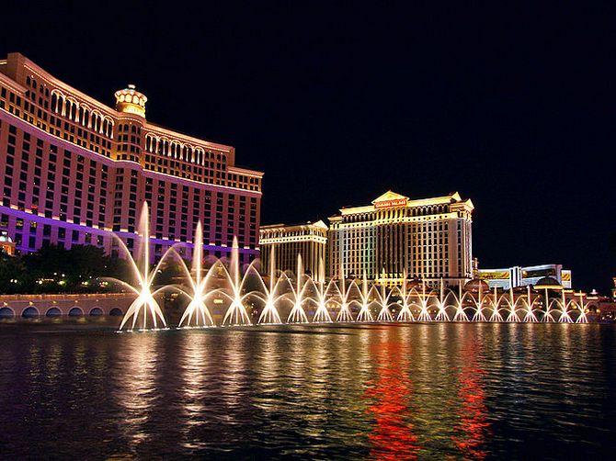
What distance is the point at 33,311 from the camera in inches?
2901

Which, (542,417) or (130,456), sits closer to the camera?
(130,456)

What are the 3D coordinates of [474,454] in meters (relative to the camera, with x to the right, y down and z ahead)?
(3.54, 4.76, 11.60)

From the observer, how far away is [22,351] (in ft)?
98.3

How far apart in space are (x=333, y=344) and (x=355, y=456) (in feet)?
92.8

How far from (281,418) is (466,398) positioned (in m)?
7.02

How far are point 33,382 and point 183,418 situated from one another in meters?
8.40

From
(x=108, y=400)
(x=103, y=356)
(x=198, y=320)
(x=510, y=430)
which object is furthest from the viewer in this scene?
(x=198, y=320)

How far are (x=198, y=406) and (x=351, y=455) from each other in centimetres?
631

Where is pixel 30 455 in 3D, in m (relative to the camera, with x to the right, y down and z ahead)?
(-5.54, 4.50, 10.92)

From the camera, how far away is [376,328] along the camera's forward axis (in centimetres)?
6706

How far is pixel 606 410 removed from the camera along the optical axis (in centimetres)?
1689

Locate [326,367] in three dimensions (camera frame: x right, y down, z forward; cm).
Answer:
(88, 641, 2545)

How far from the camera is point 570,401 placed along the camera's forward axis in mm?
18359

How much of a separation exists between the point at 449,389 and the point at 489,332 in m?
47.2

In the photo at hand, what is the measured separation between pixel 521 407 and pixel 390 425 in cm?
557

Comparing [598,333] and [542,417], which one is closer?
[542,417]

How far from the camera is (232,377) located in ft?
71.5

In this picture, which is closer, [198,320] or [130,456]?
[130,456]

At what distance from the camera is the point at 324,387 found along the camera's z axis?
65.2 feet

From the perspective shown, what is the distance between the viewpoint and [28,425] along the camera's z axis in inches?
524

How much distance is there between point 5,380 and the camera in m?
20.0

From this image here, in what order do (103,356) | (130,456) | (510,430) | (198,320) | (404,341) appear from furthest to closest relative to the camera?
1. (198,320)
2. (404,341)
3. (103,356)
4. (510,430)
5. (130,456)
